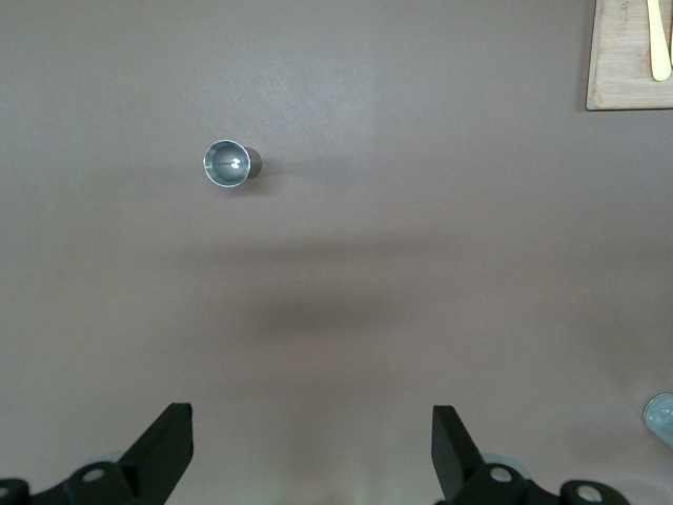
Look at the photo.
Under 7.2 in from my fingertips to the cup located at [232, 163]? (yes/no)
no

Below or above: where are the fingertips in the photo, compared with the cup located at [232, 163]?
below

